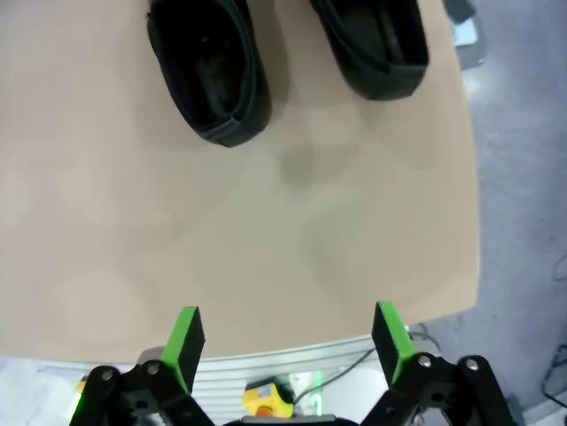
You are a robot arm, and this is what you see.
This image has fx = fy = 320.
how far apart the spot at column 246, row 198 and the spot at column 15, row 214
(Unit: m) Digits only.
0.356
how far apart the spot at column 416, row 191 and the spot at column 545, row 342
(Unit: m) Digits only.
2.038
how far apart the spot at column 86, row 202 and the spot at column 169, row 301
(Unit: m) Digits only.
0.160
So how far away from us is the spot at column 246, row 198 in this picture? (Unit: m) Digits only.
0.322
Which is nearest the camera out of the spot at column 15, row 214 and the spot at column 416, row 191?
spot at column 416, row 191
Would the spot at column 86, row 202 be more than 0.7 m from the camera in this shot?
nope
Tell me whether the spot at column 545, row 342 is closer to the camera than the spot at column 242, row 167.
nope
